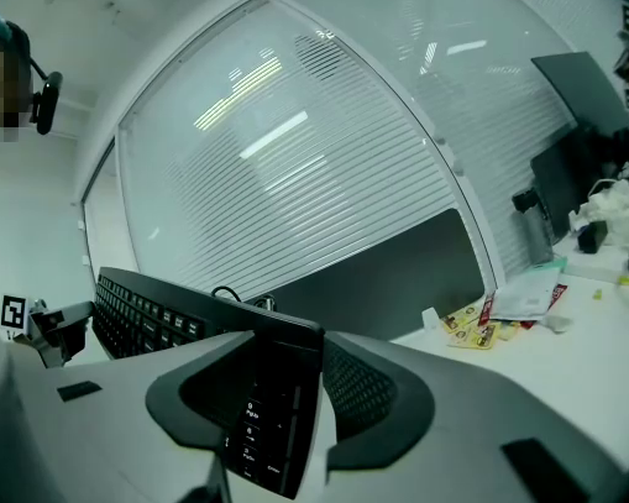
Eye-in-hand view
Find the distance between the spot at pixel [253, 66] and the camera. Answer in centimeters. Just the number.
46.7
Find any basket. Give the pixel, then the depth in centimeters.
no basket in this image
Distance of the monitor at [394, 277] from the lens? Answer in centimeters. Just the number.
42.1
